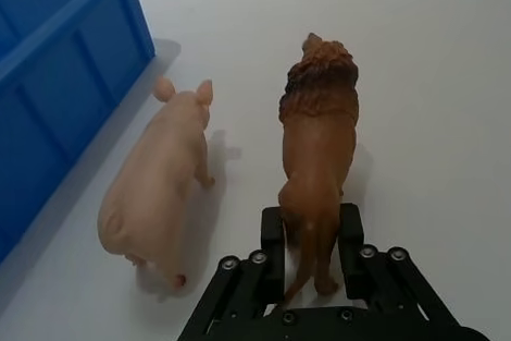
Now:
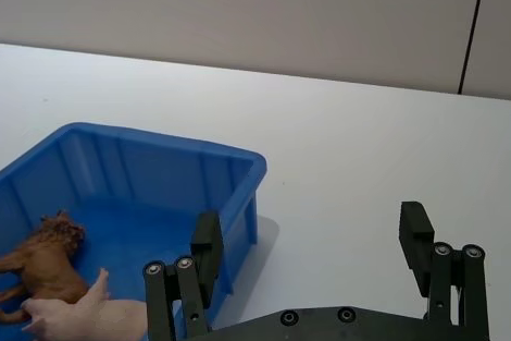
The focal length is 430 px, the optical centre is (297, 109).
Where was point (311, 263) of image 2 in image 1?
[213, 72]
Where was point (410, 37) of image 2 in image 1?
out of view
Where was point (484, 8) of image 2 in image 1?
out of view
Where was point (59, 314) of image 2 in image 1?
out of view
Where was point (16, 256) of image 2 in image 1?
out of view
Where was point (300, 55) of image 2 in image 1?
out of view
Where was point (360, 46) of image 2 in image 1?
out of view
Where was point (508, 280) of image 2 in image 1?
[432, 65]
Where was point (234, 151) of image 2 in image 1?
out of view
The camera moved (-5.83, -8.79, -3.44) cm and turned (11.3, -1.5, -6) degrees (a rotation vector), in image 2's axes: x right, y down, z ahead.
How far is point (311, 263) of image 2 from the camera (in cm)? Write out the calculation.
Same point in image 1: (213, 72)
Lens distortion: small
With the camera's turn undone = (213, 72) rotated by (-11.3, 1.5, 6) degrees = (224, 149)
Shift in y = 149 - 263 = -114 px
Pixels from centre = 149 - 109 = 40 px
Depth = (focal length * move down - pixels from centre * move ahead) / shift = (430 * (-8.79) - 40 * (-3.44)) / (-114) = (-3779.7 - (-137.6)) / (-114) = -3642.1 / (-114) = 31.9 cm
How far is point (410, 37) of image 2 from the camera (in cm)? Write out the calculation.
Same point in image 1: out of view, so can't triangulate
Estimated depth ≈ 52.5 cm
